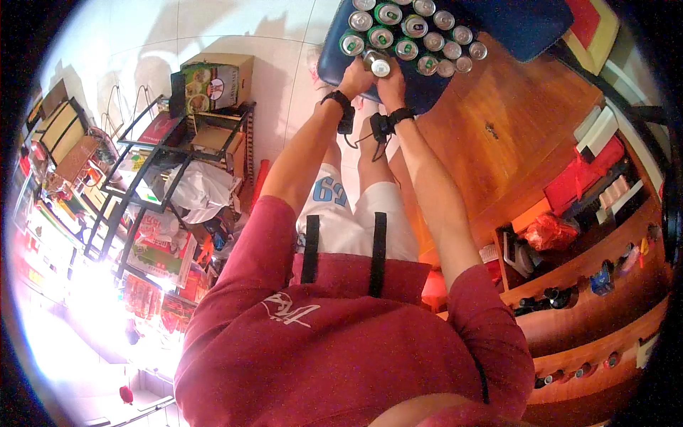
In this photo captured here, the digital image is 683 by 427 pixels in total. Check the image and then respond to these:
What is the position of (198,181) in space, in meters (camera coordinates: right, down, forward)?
(-0.648, -0.142, 0.786)

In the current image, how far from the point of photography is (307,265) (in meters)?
0.495

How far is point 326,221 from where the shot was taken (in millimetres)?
539

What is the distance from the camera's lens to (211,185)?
32.31 inches

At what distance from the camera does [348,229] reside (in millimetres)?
534

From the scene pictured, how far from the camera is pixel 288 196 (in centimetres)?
31.8

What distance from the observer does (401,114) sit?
1.395 feet

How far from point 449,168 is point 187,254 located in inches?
48.60

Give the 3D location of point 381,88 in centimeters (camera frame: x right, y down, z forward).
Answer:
(7.9, -28.2, 42.7)

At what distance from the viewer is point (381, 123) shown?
445mm

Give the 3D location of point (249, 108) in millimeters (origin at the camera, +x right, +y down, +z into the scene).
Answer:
(-552, -605, 1050)

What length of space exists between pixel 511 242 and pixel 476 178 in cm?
27.5

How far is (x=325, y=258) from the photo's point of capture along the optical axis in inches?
19.64

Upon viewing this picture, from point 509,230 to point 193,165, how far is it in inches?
52.17

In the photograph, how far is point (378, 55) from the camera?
41.1 cm
